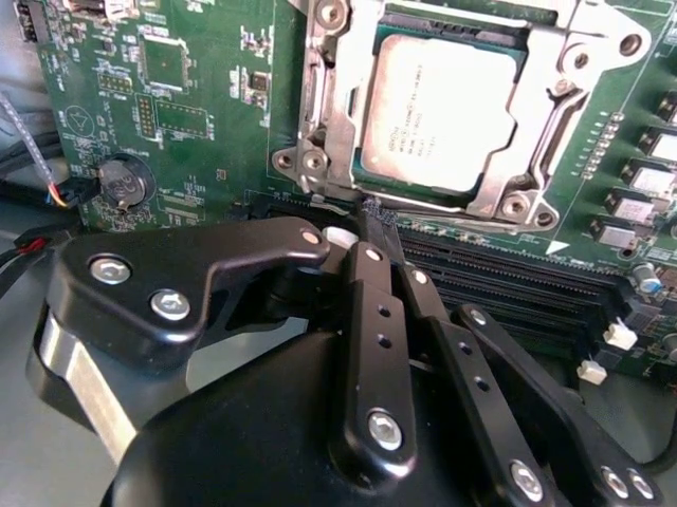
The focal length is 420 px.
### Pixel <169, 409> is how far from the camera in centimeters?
6.1 centimetres

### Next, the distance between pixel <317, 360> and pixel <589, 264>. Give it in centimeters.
12.0 centimetres

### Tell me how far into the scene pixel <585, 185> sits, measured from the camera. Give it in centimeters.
13.6 centimetres

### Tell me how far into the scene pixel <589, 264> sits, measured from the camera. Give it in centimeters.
15.1 centimetres

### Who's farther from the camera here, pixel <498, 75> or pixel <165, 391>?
pixel <498, 75>

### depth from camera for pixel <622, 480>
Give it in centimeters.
8.0 centimetres

